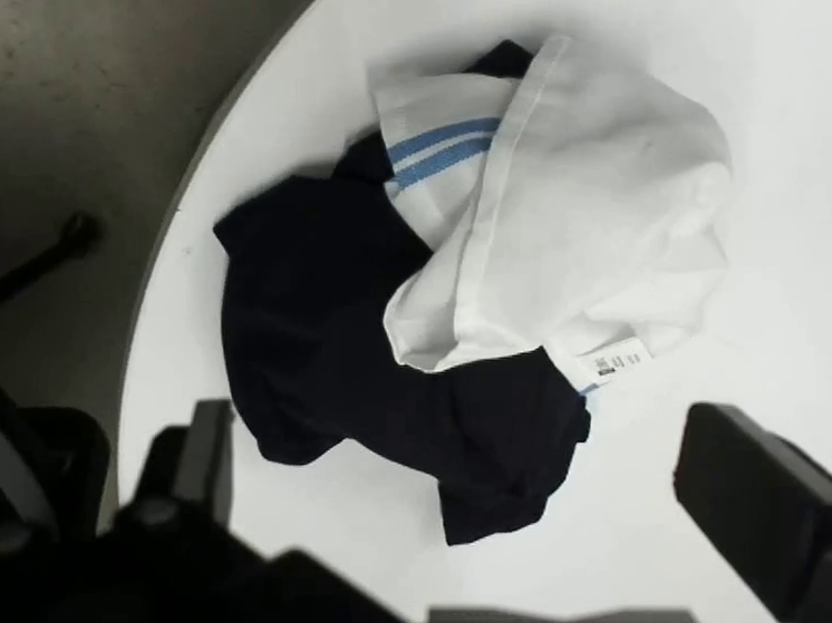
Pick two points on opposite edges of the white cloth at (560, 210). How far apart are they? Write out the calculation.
Real size ≈ 15.9 cm
Edges: (395, 192), (711, 228)
Apparent size = sqrt((711 - 395)^2 + (228 - 192)^2) = 318 px
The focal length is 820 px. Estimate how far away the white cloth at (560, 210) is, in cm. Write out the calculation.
Distance = focal length * real size / apparent size = 820 * 15.9 / 318 = 41.0 cm
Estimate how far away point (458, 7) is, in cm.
48.2
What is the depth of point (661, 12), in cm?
51.6
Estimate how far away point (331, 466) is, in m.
0.59
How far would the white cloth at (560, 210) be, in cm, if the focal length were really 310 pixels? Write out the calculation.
Distance = focal length * real size / apparent size = 310 * 15.9 / 318 = 15.5 cm
